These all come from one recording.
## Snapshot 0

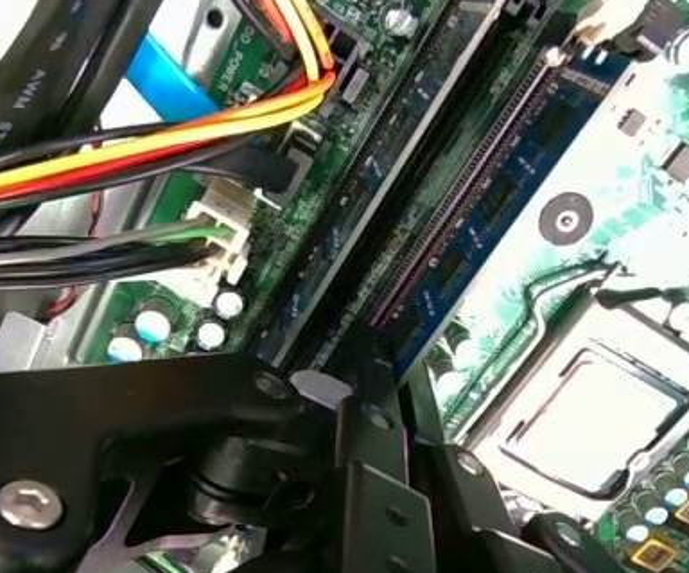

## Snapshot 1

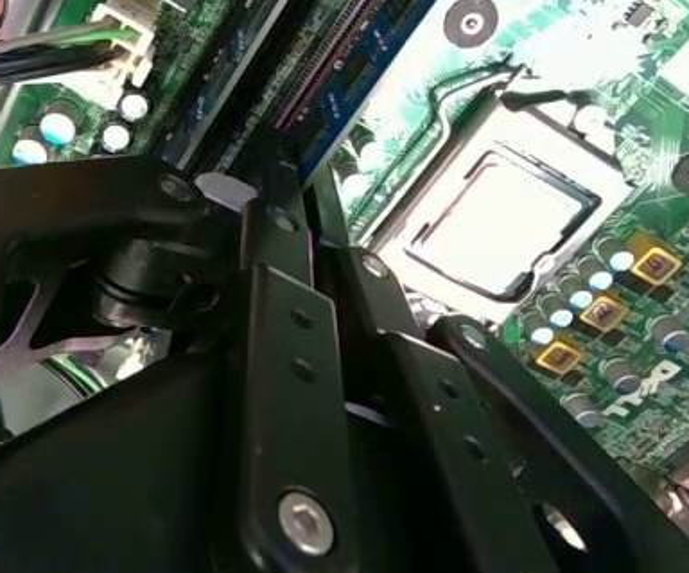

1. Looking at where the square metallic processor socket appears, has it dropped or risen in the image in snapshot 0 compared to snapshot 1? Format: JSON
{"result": "dropped"}
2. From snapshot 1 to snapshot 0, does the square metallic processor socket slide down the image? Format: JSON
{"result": "yes"}
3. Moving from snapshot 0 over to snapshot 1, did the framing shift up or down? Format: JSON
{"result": "down"}
